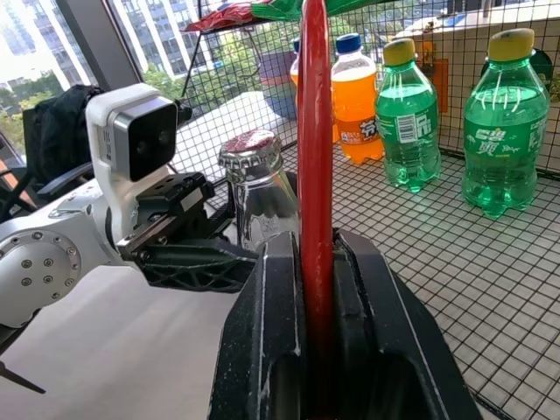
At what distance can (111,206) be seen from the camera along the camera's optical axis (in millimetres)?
215

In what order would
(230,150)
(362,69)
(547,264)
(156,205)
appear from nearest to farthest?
(230,150) < (156,205) < (547,264) < (362,69)

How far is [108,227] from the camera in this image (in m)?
0.236

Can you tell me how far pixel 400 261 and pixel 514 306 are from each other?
89 millimetres

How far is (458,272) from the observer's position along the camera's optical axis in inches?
11.16

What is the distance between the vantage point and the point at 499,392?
0.203 metres

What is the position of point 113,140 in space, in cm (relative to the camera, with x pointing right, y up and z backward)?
(-9.2, 4.0, -19.2)

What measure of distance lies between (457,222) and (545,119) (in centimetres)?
11.0

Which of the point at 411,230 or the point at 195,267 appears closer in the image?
the point at 195,267

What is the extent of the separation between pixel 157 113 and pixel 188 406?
0.655 ft

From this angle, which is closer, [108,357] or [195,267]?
[195,267]

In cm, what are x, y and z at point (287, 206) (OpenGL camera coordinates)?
(0.5, 0.3, -18.9)

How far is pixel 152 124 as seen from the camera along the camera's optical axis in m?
0.201

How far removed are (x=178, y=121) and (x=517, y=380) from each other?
0.881 feet

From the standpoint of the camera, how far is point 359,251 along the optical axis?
0.077 metres

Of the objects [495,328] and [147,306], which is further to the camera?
[147,306]

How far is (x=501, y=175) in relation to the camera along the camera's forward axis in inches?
11.92

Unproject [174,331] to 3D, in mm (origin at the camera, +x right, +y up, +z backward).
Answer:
(-91, -105, -305)

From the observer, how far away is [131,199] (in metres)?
0.217

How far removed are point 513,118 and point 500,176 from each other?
2.06 inches

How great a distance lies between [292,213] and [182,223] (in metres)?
0.073

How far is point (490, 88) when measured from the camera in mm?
283

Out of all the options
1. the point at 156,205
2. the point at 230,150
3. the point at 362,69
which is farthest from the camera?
the point at 362,69
